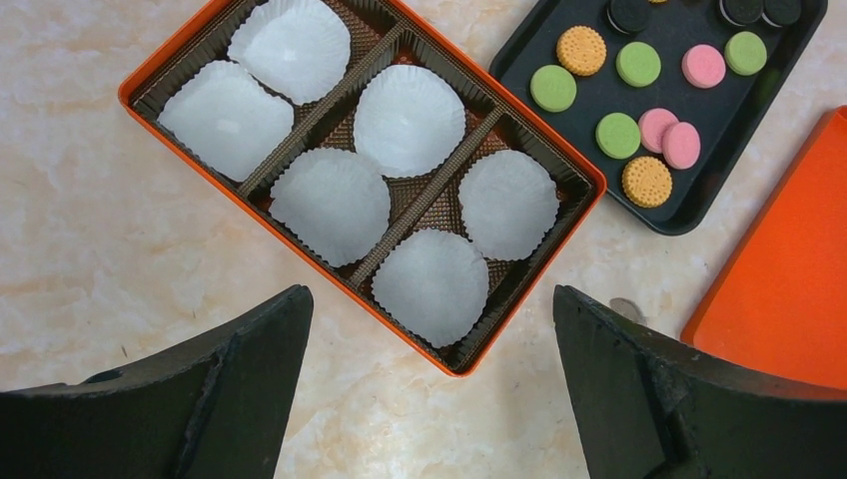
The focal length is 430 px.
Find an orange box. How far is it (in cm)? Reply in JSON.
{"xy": [396, 39], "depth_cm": 34.6}
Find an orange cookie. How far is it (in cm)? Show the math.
Pixel: (580, 47)
Endpoints: (581, 26), (581, 75)
Apparent size = 75 - 26 = 49 px
Physical size ≈ 4.9 cm
Distance from the camera = focal length * physical size / apparent size = 430 * 4.9 / 49 = 43.0 cm
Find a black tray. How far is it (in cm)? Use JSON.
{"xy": [724, 110], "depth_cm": 43.6}
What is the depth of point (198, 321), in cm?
34.0
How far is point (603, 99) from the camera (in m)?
0.417
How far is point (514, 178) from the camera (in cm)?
37.4
